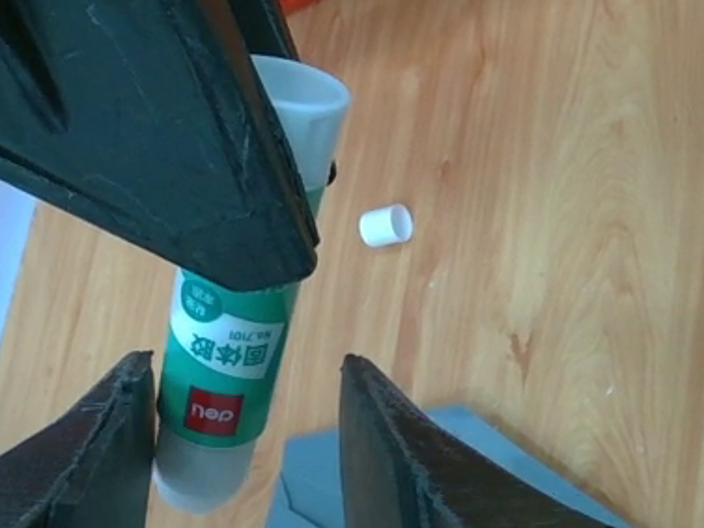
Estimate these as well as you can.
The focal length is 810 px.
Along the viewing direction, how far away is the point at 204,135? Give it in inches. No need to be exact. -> 4 inches
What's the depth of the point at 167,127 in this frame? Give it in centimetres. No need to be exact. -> 10 centimetres
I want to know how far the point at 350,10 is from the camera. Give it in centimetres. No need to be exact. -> 52 centimetres
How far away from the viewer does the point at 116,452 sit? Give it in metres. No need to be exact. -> 0.10 metres
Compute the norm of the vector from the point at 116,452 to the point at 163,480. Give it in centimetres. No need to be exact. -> 4 centimetres
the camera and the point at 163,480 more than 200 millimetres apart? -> No
